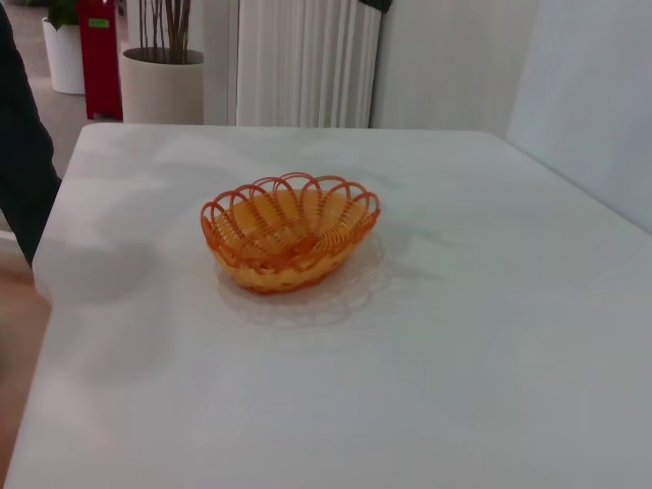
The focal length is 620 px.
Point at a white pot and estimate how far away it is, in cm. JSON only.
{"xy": [64, 41], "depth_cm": 323.0}
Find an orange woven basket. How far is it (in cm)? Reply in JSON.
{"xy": [279, 233], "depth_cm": 54.6}
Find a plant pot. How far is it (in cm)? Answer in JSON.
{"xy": [161, 94], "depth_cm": 218.6}
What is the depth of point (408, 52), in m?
1.644
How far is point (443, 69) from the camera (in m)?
1.420
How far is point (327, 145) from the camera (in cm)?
83.2
